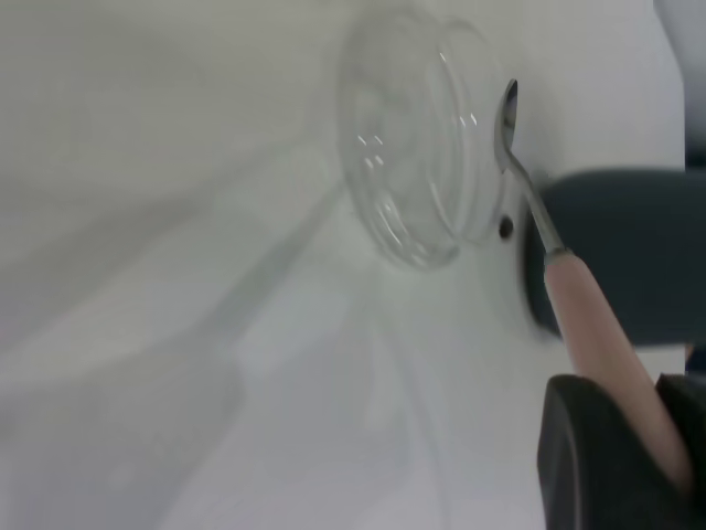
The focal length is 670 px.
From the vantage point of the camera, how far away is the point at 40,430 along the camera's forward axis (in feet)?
0.42

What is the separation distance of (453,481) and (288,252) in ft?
0.45

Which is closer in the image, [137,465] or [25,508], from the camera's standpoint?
[25,508]

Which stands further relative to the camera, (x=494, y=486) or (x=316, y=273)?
(x=494, y=486)

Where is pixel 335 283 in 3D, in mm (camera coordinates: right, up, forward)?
(-8, -3, 208)

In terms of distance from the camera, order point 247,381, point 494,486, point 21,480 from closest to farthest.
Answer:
point 21,480
point 247,381
point 494,486

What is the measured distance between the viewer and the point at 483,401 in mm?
300

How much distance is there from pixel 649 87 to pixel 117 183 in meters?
0.60

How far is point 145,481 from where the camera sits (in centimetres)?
14.7

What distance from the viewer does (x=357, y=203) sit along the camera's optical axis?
219mm

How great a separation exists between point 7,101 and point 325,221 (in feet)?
0.32

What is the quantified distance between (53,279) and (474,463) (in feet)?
0.69

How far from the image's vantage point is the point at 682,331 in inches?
12.73

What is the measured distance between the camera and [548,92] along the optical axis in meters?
0.38

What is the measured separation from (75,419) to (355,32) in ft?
0.48

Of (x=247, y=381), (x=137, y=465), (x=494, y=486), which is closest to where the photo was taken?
(x=137, y=465)

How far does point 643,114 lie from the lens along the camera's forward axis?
0.61m

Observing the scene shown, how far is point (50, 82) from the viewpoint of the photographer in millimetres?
131

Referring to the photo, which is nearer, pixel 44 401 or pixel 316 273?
pixel 44 401

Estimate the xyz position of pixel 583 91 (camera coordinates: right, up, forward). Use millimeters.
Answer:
(145, 119, 444)

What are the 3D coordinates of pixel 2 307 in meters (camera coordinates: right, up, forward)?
(-0.064, -0.006, 0.122)

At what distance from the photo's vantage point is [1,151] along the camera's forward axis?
0.402 feet

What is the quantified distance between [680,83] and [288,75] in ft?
2.40
